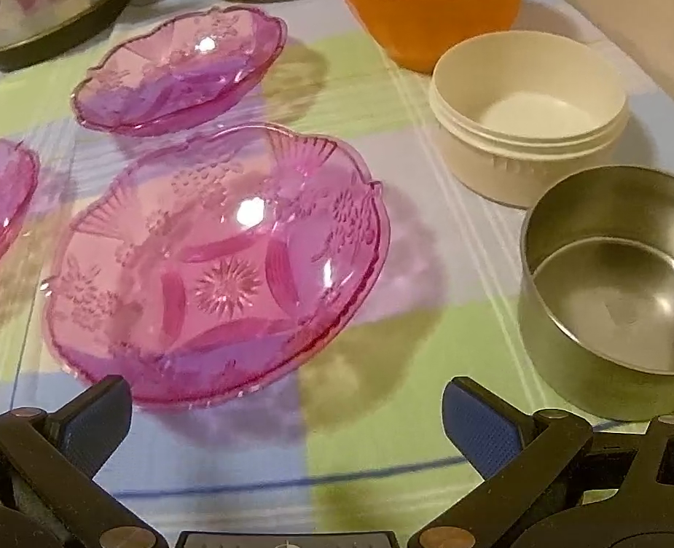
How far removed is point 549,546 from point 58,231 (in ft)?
1.202

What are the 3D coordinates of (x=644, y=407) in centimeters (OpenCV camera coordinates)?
(12.8, 5.6, 19.2)

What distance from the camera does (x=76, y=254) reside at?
28.6 centimetres

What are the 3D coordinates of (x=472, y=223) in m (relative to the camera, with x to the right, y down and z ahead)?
(0.073, -0.026, 0.284)

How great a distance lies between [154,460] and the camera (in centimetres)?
22.9

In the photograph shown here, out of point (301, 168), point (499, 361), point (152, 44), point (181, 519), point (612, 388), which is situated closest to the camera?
point (612, 388)

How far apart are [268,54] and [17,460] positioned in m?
0.360

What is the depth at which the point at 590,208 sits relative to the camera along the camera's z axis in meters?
0.240

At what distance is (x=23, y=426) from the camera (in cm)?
7.7

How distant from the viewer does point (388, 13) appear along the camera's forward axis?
0.323 m

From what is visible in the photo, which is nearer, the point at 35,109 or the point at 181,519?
the point at 181,519

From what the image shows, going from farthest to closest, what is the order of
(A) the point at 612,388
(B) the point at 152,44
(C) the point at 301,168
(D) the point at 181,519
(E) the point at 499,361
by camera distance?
(B) the point at 152,44 > (C) the point at 301,168 > (E) the point at 499,361 > (D) the point at 181,519 > (A) the point at 612,388

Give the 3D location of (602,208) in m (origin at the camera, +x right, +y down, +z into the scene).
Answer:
(0.130, -0.030, 0.240)

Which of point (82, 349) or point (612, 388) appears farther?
point (82, 349)

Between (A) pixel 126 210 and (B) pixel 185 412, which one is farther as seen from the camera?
(A) pixel 126 210

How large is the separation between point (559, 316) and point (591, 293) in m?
0.022

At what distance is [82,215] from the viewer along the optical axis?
297 mm

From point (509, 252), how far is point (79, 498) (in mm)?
243

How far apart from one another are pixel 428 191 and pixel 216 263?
0.128 meters

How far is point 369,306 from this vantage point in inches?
10.46

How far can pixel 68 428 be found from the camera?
8.7 cm

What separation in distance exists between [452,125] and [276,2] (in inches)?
13.48

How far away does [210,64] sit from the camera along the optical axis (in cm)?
44.4
